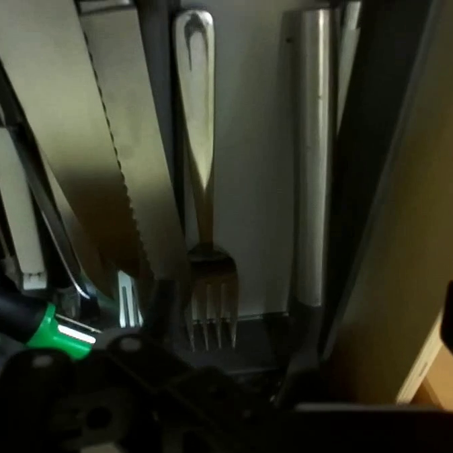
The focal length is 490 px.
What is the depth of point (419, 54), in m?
0.21
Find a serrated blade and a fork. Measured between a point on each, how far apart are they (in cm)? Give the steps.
Serrated blade: pixel (34, 25), depth ≈ 19.8 cm
Fork: pixel (214, 264), depth ≈ 31.8 cm
Difference across the image ≈ 12.4 cm
Depth difference = 31.8 − 19.8 = 12.0 cm
Straight-line distance = √(difference across the image² + depth difference²) = √(12.4² + 12.0²) = 17.3 cm
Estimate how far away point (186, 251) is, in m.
0.30
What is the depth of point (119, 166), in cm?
25.0
